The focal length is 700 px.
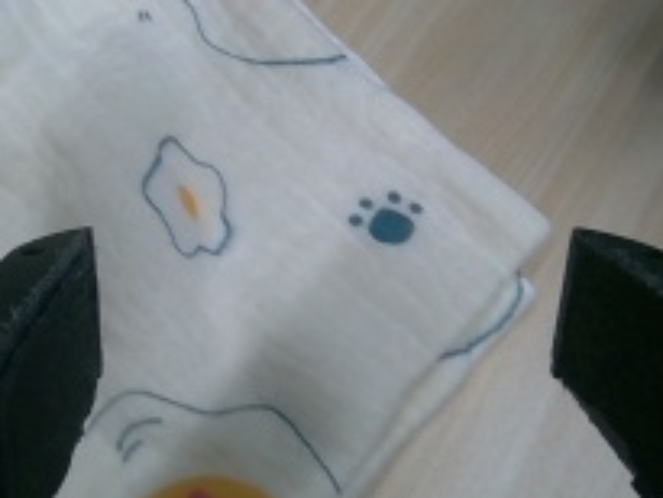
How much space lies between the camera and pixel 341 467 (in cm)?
15.4

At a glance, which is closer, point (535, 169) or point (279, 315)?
point (279, 315)

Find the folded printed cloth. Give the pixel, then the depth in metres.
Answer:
(150,244), 0.158 metres

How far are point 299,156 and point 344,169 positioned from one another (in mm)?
12

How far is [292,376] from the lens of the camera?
0.159 metres

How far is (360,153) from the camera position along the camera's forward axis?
7.16 inches

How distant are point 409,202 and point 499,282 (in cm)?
3.0

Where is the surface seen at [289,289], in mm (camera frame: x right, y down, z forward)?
(-10, 10, 167)

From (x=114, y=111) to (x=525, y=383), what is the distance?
12.3cm

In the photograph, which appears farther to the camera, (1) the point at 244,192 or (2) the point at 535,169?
(2) the point at 535,169

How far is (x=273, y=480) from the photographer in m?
0.149

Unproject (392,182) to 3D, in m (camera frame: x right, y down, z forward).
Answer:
(0.015, -0.017, 0.181)

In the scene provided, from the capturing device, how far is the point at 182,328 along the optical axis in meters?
0.156

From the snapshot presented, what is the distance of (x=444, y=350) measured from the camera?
172 mm

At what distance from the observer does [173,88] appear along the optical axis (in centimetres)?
18.0

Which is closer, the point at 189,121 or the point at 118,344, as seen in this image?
the point at 118,344

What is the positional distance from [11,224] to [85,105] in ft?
0.112

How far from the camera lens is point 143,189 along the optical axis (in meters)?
0.161
